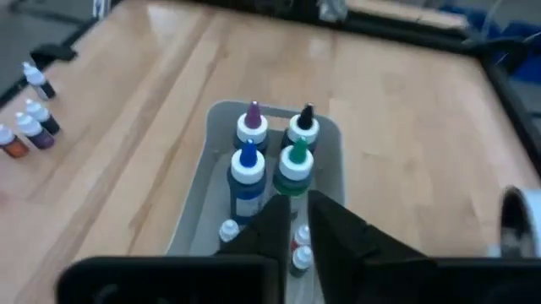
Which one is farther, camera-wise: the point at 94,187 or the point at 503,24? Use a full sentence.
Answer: Of the point at 94,187 and the point at 503,24, the one with the larger depth is the point at 503,24.
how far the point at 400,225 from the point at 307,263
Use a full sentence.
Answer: As the crow flies, the point at 400,225 to the point at 307,263 is 13.9cm.
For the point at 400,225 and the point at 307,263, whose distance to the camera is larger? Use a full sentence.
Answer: Comparing the point at 400,225 with the point at 307,263, the object at greater depth is the point at 400,225.
